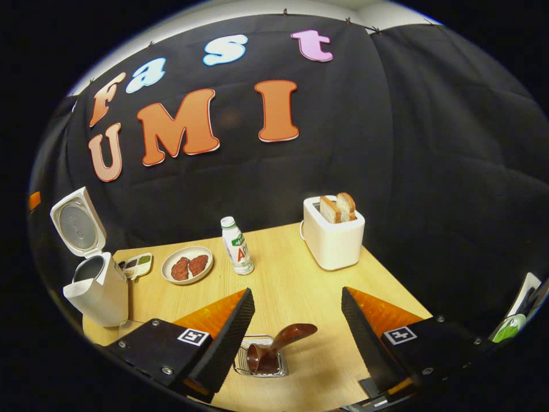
Now find how far the spot at (213, 95) is from the spot at (211, 143). I need it in mm. Answer: ~237 mm
Tell me the distance between the spot at (187, 90) and the spot at (308, 268). I need it in mm. Answer: ~886 mm
depth of the spot at (308, 268)
I need it in mm. Answer: ~499 mm
Need depth of the spot at (172, 109) from the camera. I need it in mm. Answer: ~580 mm
